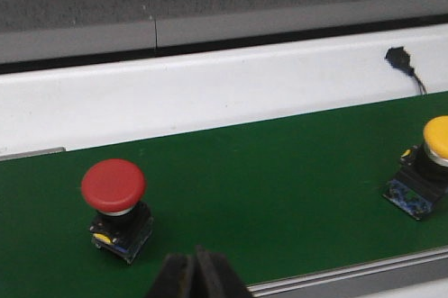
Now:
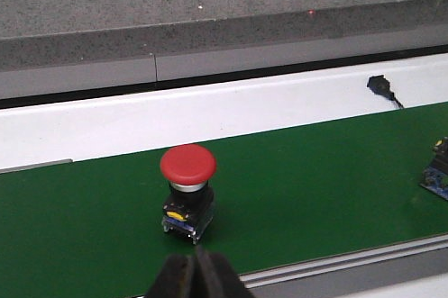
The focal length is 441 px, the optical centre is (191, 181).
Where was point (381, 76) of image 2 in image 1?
[401, 47]
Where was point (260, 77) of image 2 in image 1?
[270, 45]
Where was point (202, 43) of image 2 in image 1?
[208, 7]
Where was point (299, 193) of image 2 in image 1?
[312, 193]
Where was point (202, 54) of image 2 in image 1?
[207, 18]
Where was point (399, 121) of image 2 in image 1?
[423, 110]
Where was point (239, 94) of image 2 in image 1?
[246, 64]
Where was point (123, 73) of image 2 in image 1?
[119, 38]
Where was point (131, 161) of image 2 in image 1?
[129, 151]
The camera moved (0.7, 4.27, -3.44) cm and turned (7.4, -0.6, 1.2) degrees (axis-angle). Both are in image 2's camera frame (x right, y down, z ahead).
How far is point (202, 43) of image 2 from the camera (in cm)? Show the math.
Same point in image 1: (208, 7)
Lens distortion: small
Without the rotation = (208, 7) rotated by (-7.4, 0.6, -1.2) degrees = (209, 70)
Shift in y = 70 - 43 = 27 px
Pixels from centre = 70 - 181 = -111 px
Depth = (focal length * move down - pixels from centre * move ahead) / shift = (441 * 4.27 - (-111) * (-3.44)) / 27 = (1883.07 - 381.84) / 27 = 1501.23 / 27 = 55.6 cm
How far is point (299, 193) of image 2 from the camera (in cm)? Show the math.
Same point in image 1: (312, 193)
Lens distortion: small
Without the rotation = (312, 193) rotated by (-7.4, 0.6, -1.2) degrees = (319, 248)
Shift in y = 248 - 193 = 55 px
Pixels from centre = 248 - 181 = 67 px
Depth = (focal length * move down - pixels from centre * move ahead) / shift = (441 * 4.27 - 67 * (-3.44)) / 55 = (1883.07 - (-230.48)) / 55 = 2113.55 / 55 = 38.4 cm
